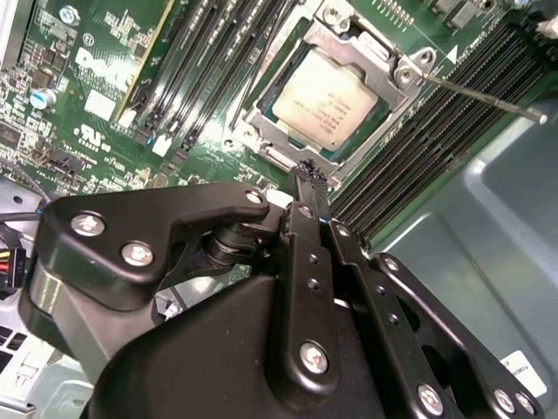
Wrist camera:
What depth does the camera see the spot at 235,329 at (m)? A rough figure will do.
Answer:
0.07 m
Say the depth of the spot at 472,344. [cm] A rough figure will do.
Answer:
10 cm
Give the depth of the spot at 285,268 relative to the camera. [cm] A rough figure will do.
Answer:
9 cm
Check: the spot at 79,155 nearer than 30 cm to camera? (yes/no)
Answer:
yes
